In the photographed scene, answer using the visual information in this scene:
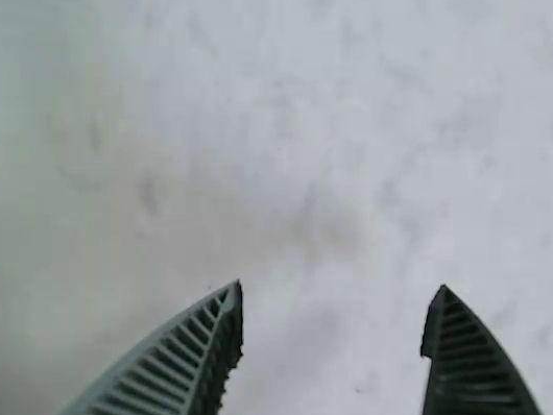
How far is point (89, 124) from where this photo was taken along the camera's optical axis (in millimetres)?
154

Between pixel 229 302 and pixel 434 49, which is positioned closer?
pixel 229 302

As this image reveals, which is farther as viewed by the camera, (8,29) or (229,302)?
(8,29)

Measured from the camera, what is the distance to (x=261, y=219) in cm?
15.0

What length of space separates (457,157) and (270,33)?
0.229 ft

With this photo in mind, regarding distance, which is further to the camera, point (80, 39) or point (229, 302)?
point (80, 39)

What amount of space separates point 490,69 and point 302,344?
103mm

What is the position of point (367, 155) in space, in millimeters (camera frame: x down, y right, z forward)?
(-16, 29, 148)

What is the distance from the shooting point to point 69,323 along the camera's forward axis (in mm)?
155

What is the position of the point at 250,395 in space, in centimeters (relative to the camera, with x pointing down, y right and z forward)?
(6.1, -0.8, 15.1)

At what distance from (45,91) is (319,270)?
107 millimetres

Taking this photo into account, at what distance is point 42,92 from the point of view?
0.156m

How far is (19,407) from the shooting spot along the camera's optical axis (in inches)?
6.18

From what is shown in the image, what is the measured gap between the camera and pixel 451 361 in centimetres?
9.9

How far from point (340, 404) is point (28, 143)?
0.132m

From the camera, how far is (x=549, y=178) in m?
0.144

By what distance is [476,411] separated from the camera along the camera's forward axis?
86mm

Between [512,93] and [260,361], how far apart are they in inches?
4.48

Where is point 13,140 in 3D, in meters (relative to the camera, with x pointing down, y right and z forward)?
(-0.022, -0.088, 0.156)

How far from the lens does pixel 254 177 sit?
151 millimetres

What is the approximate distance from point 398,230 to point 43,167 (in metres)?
0.117
